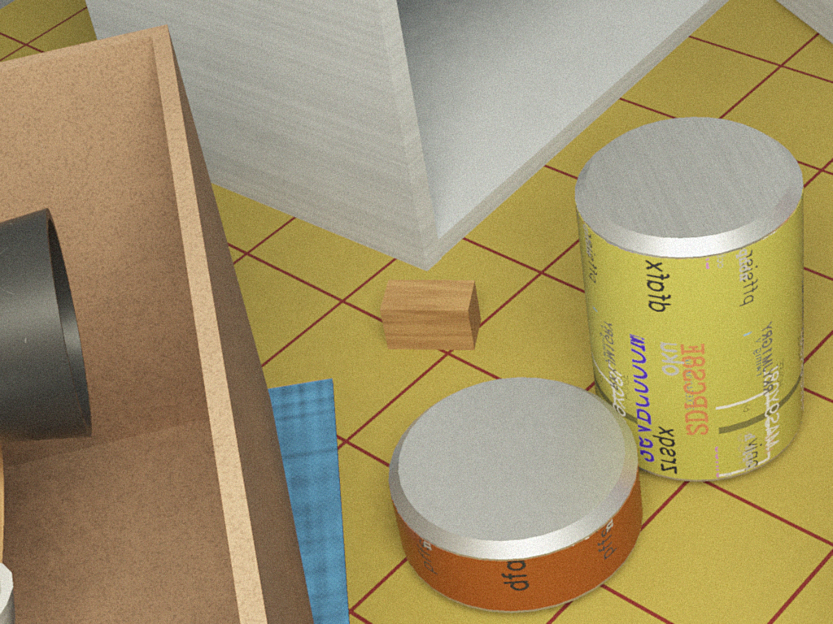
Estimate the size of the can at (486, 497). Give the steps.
True size ≈ 8.2 cm
Opposite edges: (393, 506), (639, 484)
Apparent size = √((639 - 393)² + (506 - 484)²) = 247 px
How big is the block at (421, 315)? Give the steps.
True size ≈ 3.9 cm
Opposite edges: (381, 315), (480, 315)
Apparent size = 480 - 381 = 99 px
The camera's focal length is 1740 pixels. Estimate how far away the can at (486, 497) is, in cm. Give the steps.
Depth = focal length · true size / apparent size = 1740 · 8.2 / 247 = 57.8 cm
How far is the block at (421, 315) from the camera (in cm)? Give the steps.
Depth = focal length · true size / apparent size = 1740 · 3.9 / 99 = 68.5 cm
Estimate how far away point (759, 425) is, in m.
0.60
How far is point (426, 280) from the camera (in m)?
0.69
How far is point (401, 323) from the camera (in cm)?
68.2
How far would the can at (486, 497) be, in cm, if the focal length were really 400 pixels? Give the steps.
Depth = focal length · true size / apparent size = 400 · 8.2 / 247 = 13.3 cm
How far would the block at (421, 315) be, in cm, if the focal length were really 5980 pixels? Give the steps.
Depth = focal length · true size / apparent size = 5980 · 3.9 / 99 = 235.6 cm
